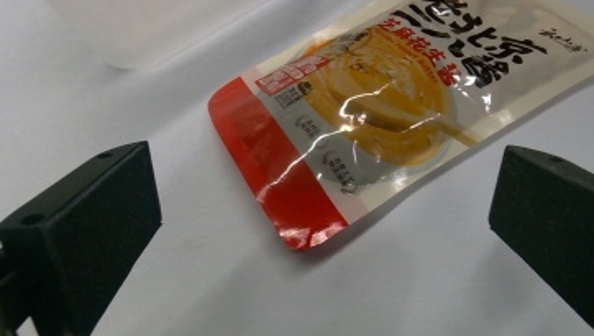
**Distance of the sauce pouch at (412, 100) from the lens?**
135 millimeters

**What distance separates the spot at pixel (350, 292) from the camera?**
120 millimeters

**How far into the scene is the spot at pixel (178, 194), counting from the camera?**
150 millimeters

